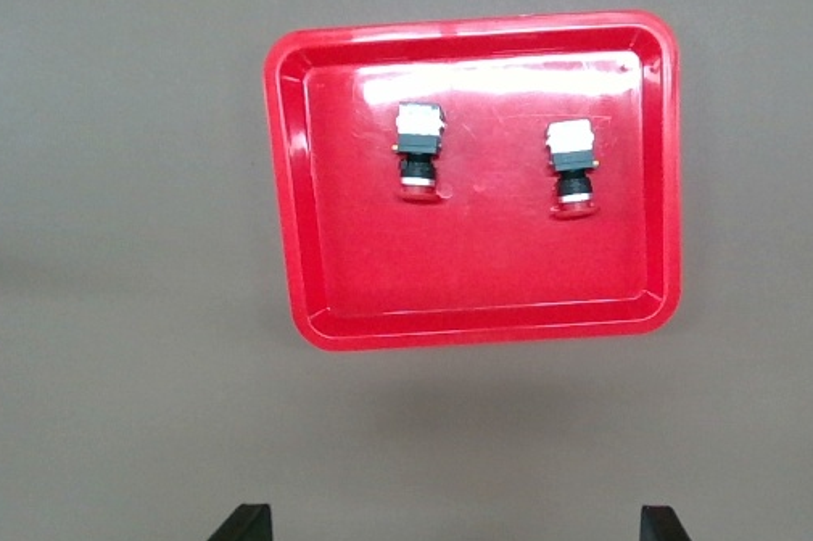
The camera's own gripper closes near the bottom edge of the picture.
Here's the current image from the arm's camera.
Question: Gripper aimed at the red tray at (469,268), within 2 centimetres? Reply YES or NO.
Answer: NO.

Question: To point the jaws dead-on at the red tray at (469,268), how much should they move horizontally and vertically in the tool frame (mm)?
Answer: To center the red tray at (469,268) on the tool axis, the gripper moves 15 millimetres to the left and 42 millimetres up.

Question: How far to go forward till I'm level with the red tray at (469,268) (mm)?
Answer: The red tray at (469,268) lies ahead of the gripper tips, along the gripper axis, by 391 millimetres.

